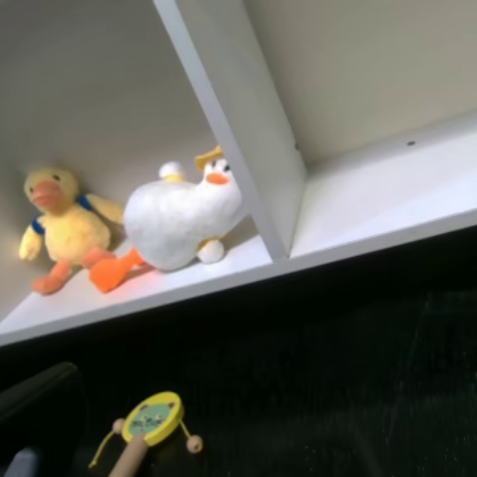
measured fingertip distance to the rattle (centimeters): 29
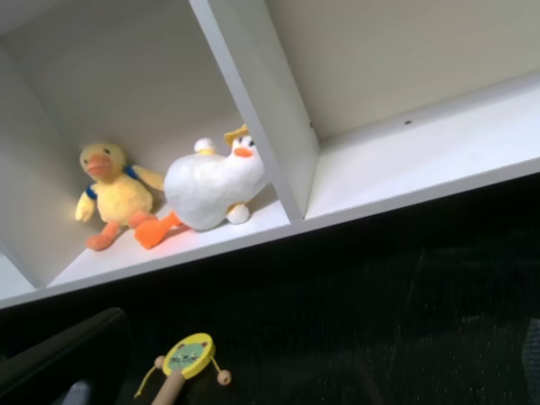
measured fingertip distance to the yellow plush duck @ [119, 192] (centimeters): 42
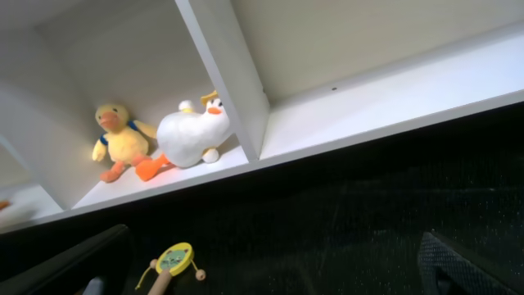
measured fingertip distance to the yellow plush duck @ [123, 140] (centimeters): 42
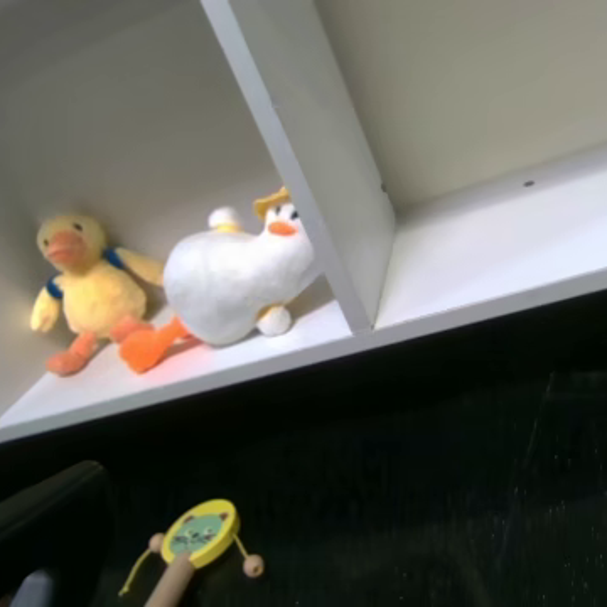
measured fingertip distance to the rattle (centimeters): 29
